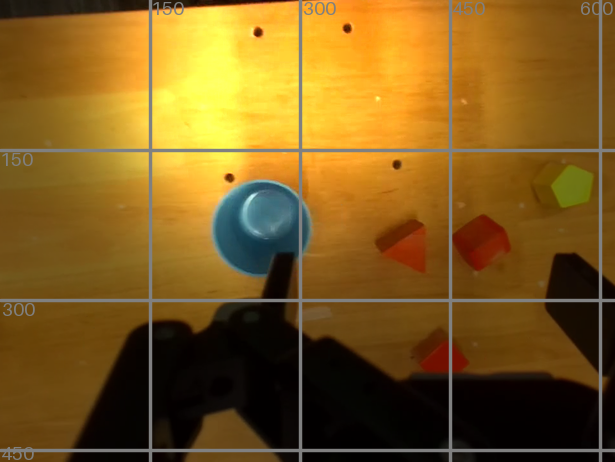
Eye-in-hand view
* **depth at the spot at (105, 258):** 47.3 cm
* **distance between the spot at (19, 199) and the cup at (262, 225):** 22.7 cm
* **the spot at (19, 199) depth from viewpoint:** 46.4 cm
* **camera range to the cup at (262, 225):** 46.4 cm
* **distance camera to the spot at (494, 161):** 45.0 cm
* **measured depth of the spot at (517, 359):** 48.9 cm
